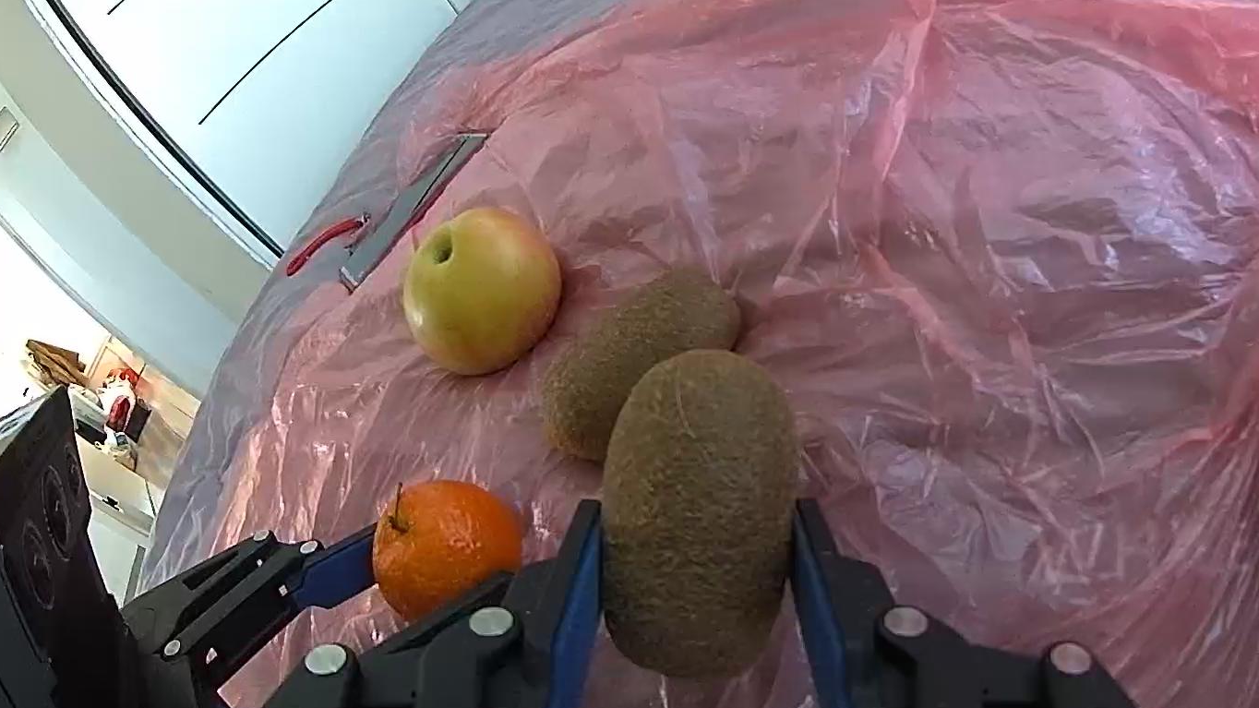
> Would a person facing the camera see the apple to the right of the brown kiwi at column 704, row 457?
Yes.
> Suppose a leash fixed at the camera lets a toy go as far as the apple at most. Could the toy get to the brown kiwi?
Yes.
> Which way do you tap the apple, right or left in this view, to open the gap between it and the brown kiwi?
Left.
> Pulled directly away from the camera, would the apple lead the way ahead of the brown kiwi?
Yes.
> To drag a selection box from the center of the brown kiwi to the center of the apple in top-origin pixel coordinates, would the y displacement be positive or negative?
Negative.
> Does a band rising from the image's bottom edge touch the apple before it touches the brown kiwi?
No.
